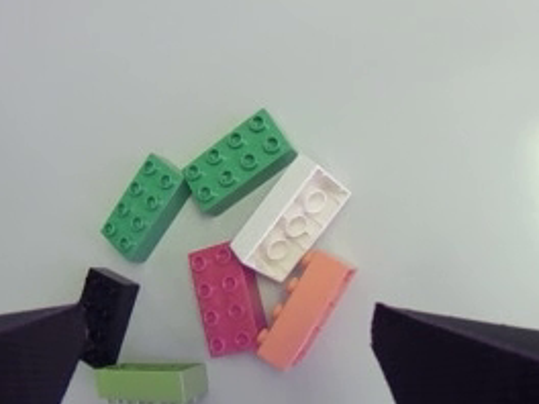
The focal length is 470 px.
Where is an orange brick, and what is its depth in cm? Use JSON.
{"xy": [301, 315], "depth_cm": 22.5}
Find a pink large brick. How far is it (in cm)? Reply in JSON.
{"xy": [233, 315], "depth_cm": 24.9}
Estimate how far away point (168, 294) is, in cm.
29.0
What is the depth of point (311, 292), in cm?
22.5
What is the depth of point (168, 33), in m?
0.33
